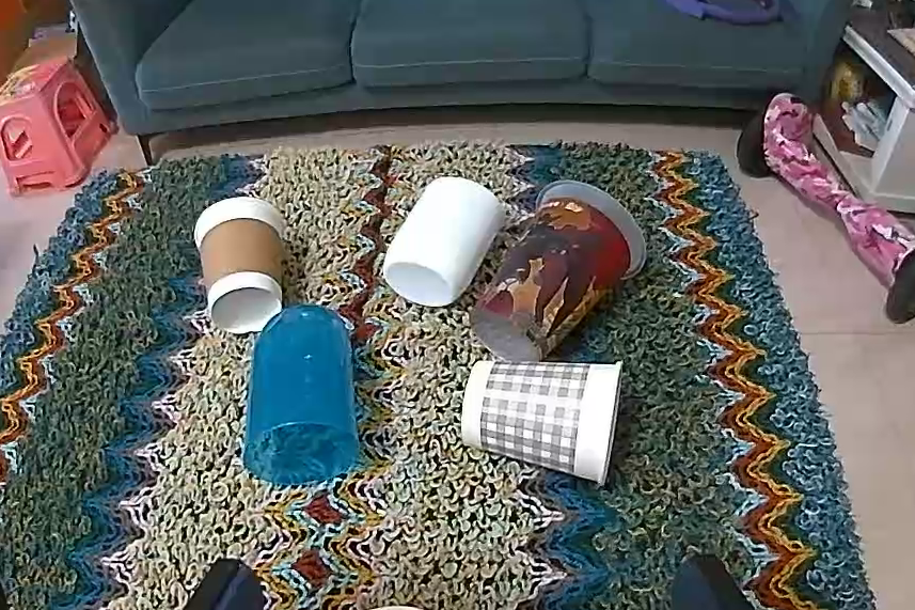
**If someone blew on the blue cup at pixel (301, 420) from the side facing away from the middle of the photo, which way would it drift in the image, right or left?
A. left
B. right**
B

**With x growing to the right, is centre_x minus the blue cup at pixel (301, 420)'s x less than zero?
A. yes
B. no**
B

